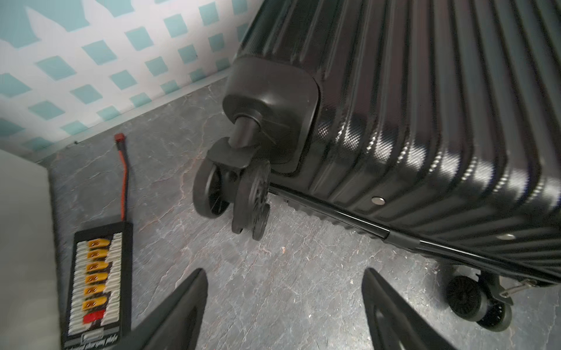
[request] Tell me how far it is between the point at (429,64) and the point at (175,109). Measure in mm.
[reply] 388 mm
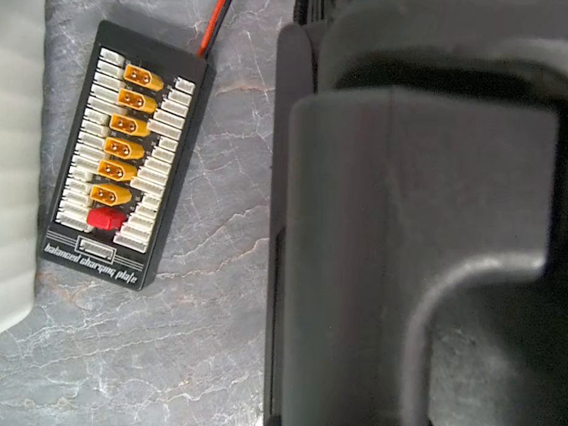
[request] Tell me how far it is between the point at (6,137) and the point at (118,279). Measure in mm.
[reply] 94 mm
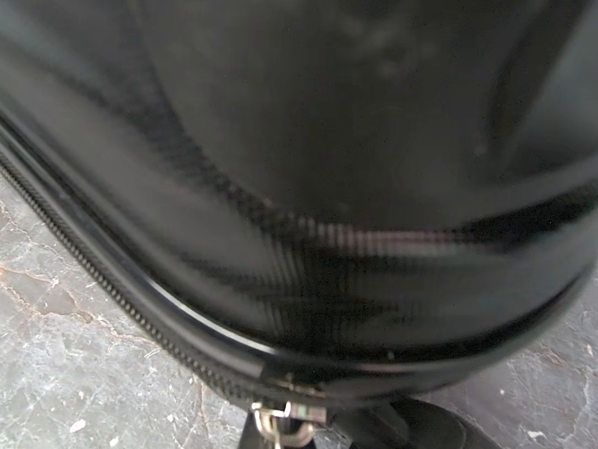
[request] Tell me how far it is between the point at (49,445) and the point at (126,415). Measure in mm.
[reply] 34 mm
